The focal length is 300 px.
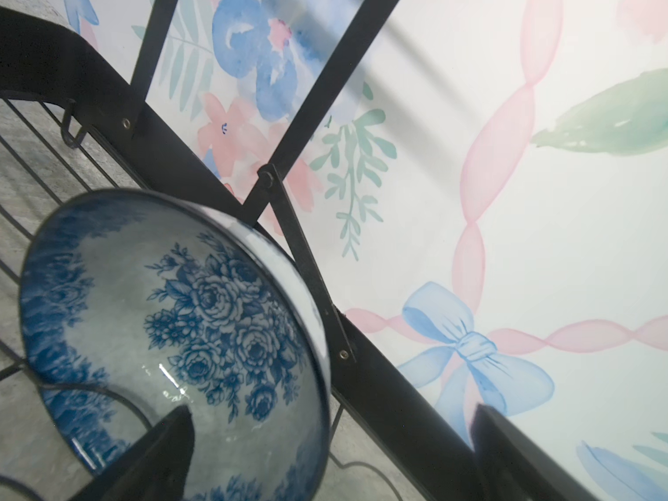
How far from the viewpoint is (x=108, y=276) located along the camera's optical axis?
4.74 inches

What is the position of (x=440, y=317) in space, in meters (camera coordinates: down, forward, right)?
(0.058, 0.270, 0.097)

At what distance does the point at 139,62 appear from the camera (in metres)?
0.174

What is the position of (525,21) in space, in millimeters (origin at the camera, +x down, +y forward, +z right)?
(-141, 196, 126)

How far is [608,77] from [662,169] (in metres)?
0.066

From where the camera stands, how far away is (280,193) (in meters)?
0.160

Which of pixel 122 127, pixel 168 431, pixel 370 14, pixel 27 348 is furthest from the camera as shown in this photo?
pixel 122 127

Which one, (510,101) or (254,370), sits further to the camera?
(510,101)

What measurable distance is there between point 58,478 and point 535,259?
29.9 cm

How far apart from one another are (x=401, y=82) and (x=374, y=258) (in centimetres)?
13.9

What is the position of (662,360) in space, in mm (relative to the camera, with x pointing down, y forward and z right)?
(77, 220, 246)

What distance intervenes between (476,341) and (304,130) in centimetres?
22.7

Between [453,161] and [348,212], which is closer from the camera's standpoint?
[453,161]

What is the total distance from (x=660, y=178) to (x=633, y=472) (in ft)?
0.754

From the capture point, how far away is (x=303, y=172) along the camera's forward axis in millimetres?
276

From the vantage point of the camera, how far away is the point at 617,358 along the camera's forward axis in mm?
230

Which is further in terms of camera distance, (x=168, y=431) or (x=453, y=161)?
(x=453, y=161)

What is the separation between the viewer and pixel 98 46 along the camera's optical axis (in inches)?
12.40

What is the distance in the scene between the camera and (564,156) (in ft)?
0.681

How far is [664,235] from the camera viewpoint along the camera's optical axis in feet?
0.657

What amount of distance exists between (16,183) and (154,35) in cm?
11.5

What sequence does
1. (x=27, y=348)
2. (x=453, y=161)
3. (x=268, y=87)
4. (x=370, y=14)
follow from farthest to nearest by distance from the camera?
(x=268, y=87) > (x=453, y=161) > (x=370, y=14) > (x=27, y=348)

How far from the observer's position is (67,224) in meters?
0.097
